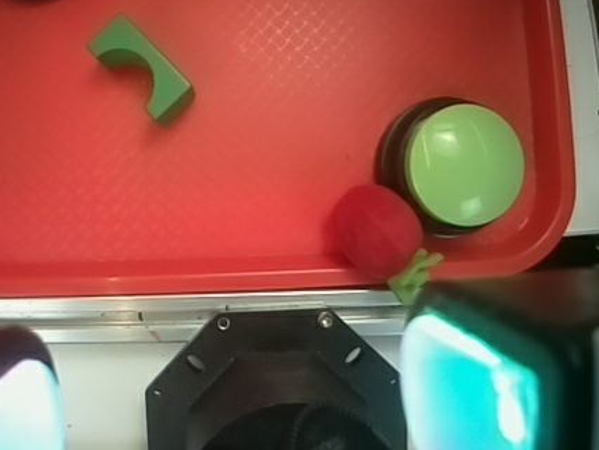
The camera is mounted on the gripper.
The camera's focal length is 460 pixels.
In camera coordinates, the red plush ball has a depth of 0.248 metres.
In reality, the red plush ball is 0.051 metres wide.
